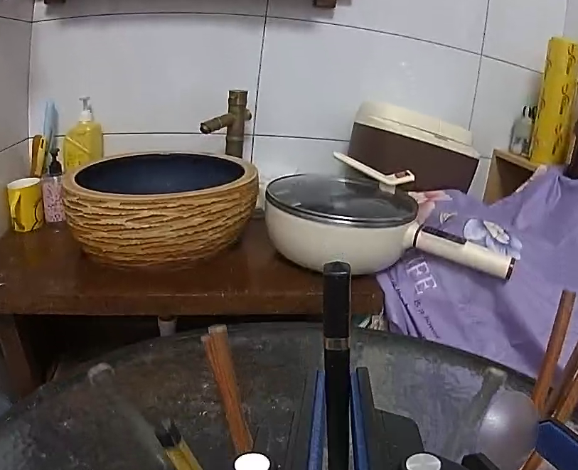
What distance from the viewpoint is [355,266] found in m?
0.742

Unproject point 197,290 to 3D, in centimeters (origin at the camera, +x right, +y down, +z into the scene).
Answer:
(-14.7, 8.7, 68.9)

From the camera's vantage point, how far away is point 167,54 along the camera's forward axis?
3.172ft

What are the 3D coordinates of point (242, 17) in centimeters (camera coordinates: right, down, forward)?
(-12.5, -52.7, 96.3)

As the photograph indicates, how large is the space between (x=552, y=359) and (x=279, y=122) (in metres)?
0.972

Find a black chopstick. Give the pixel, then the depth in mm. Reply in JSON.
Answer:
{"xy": [335, 316], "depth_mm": 112}

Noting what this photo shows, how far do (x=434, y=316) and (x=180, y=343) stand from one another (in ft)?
1.425

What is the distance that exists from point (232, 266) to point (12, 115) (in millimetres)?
662

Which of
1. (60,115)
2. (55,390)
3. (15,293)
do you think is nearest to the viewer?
(55,390)

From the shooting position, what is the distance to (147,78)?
980 millimetres

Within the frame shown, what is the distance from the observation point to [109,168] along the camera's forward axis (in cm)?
89.4

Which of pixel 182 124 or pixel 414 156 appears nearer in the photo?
pixel 414 156

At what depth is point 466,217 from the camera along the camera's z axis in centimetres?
78.1

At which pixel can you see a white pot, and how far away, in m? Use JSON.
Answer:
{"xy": [338, 232], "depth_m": 0.702}

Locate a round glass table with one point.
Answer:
[57, 466]

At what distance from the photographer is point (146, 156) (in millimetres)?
959

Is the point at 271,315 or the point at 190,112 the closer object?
the point at 271,315

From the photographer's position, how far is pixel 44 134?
94.2 cm

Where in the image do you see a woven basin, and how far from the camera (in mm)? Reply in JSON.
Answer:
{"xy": [161, 206], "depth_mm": 658}

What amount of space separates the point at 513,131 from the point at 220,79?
0.851 meters

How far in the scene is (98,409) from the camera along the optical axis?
42.9 cm
